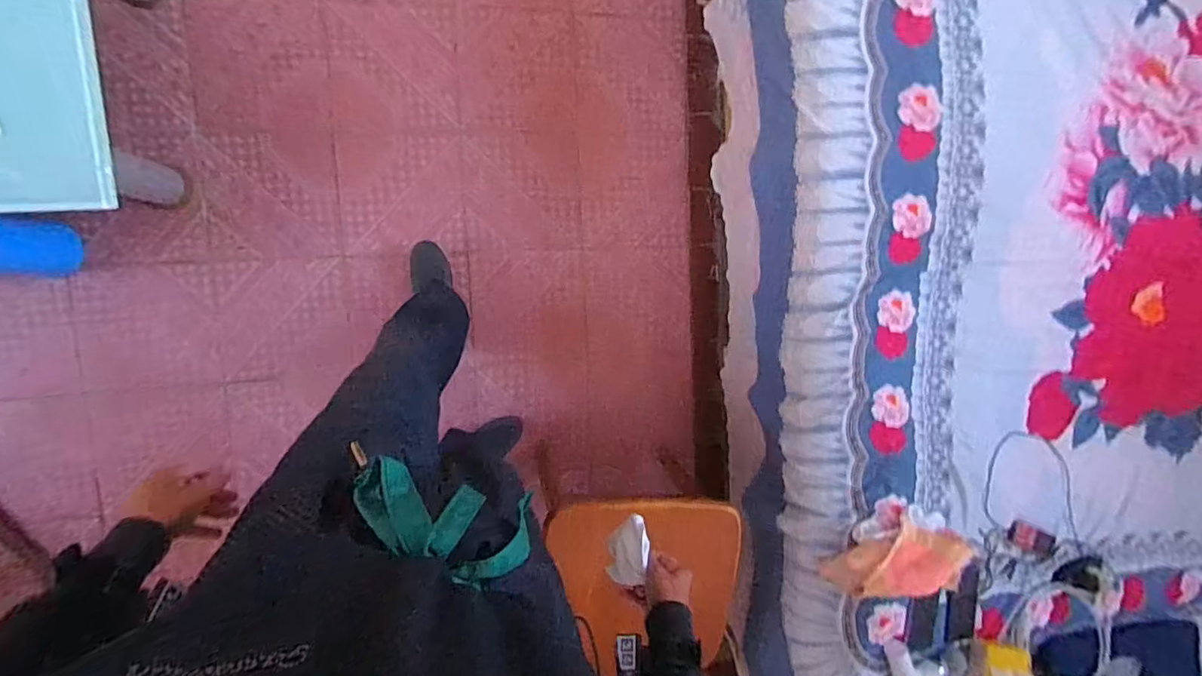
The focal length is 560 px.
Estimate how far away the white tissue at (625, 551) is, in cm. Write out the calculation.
Edge pixels: (632, 513), (627, 588)
Actual size ≈ 10.4 cm
Size in pixels = √((632 - 627)² + (588 - 513)²) = 75 px
Distance = focal length × actual size / size in pixels = 560 × 10.4 / 75 = 77.7 cm
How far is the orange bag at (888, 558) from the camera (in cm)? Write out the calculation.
Edge pixels: (823, 562), (970, 562)
Actual size ≈ 30.5 cm
Size in pixels = 970 - 823 = 147 px
Distance = focal length × actual size / size in pixels = 560 × 30.5 / 147 = 116.2 cm
